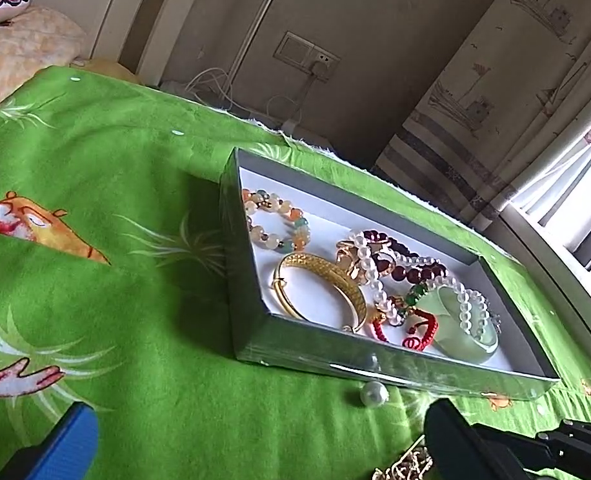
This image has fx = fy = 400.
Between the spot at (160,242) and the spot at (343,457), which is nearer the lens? The spot at (343,457) is the nearer one.
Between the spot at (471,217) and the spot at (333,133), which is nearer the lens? The spot at (471,217) is the nearer one.
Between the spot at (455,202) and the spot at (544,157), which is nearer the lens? The spot at (544,157) is the nearer one.
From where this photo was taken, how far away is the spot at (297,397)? 172 millimeters or so.
